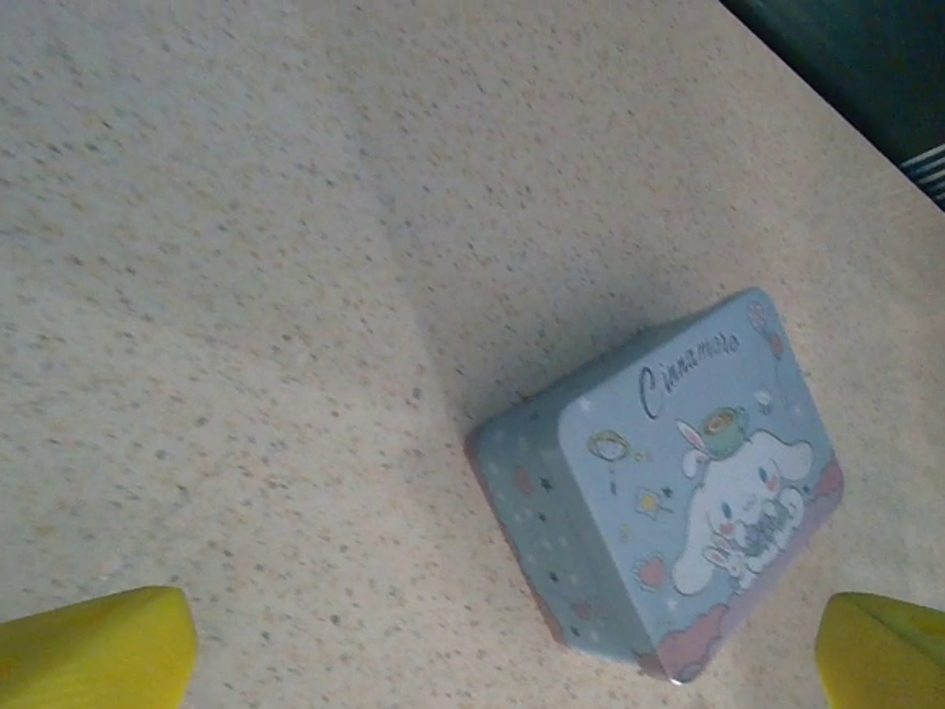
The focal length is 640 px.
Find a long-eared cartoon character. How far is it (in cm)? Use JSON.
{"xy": [743, 512], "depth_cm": 29.9}
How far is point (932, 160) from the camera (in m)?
0.653
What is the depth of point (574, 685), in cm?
32.0
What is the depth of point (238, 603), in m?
0.243
